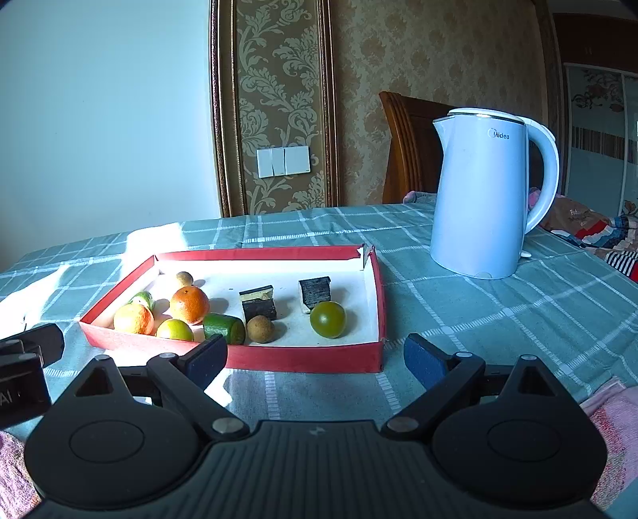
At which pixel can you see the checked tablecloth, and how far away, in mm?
(498, 319), 285 mm

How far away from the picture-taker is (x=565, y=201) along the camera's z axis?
3.933 ft

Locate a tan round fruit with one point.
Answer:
[184, 278]

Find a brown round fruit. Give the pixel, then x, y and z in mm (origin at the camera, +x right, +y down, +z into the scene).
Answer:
(260, 329), at (-51, 59, 266)

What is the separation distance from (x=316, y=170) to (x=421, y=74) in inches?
28.36

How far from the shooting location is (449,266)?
39.9 centimetres

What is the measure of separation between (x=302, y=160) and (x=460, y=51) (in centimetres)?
113.4

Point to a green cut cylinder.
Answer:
(223, 327)

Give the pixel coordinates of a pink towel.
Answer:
(614, 435)

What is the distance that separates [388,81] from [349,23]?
0.960 ft

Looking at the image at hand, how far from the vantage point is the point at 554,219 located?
3.643 feet

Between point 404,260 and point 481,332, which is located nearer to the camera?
point 481,332

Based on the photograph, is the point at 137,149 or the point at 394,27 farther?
the point at 394,27

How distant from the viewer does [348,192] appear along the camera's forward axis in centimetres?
111.1

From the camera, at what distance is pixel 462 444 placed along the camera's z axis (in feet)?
0.152

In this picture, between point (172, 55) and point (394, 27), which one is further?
point (394, 27)

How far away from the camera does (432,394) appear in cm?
6.7

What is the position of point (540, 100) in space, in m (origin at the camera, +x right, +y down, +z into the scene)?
(1.816, -1.330, 1.622)

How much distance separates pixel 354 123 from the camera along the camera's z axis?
1.020 meters

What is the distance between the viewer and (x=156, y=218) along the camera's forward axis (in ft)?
2.740

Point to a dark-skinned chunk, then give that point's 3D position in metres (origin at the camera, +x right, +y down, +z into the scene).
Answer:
(259, 303), at (-0.055, 0.037, 0.289)

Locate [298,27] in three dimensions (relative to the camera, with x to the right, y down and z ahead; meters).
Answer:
(-0.057, -0.774, 0.747)

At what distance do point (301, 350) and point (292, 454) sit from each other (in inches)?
6.94
